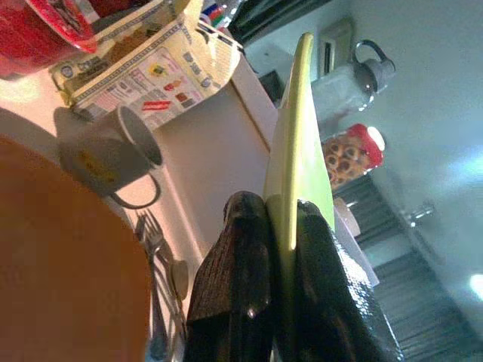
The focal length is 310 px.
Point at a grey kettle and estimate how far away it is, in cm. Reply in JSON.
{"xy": [366, 72], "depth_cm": 59.3}
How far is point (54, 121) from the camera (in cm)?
34.2
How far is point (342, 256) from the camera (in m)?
0.064
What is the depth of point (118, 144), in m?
0.309
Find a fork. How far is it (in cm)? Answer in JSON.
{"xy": [150, 242], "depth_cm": 38.9}
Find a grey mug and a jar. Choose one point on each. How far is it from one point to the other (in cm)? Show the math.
Grey mug: pixel (113, 162), depth ≈ 31.6 cm
Jar: pixel (347, 154), depth ≈ 59.0 cm
Difference in the image plane ≈ 33.8 cm
Depth difference = 59.0 − 31.6 = 27.4 cm
Straight-line distance = √(difference in the image plane² + depth difference²) = √(33.8² + 27.4²) = 43.5 cm
